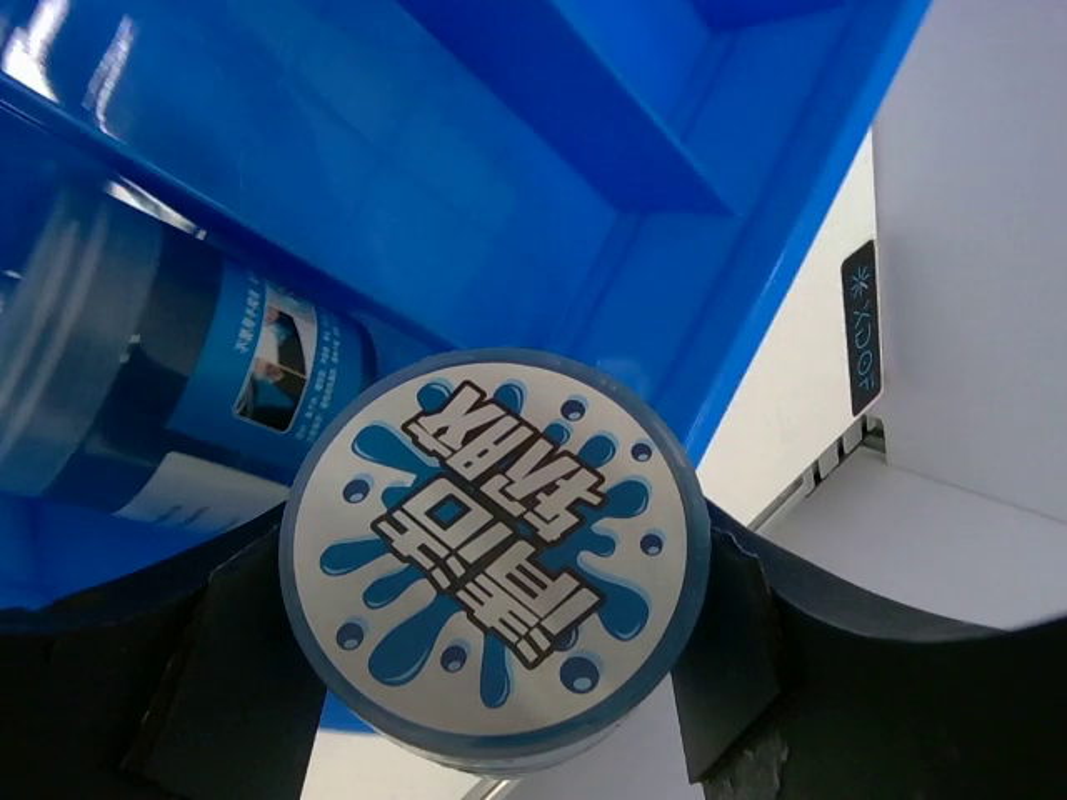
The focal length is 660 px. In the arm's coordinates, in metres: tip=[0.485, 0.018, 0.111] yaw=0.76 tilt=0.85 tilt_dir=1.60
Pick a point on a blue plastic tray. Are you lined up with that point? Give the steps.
Blue plastic tray: pixel (594, 182)
Going straight down, the gripper lands at: (357, 400)
Offset right in the picture ≈ 0.092 m
Offset up in the picture ≈ 0.070 m
Picture right, in the arm's axes = (cos(yaw), sin(yaw)) = (cos(0.76), sin(0.76)) = (0.725, 0.689)
Picture up, in the arm's axes = (-sin(yaw), cos(yaw)) = (-0.689, 0.725)
Move = offset right * picture right + offset up * picture up = 0.092 * (0.725, 0.689) + 0.070 * (-0.689, 0.725) = (0.018, 0.114) m
New position = tip + move = (0.485, 0.018) + (0.018, 0.114) = (0.503, 0.132) m
Distance to move = sqrt(0.018^2 + 0.114^2) = 0.115 m
Lined up (within 0.02 m)? 0.115 >= 0.02, so no
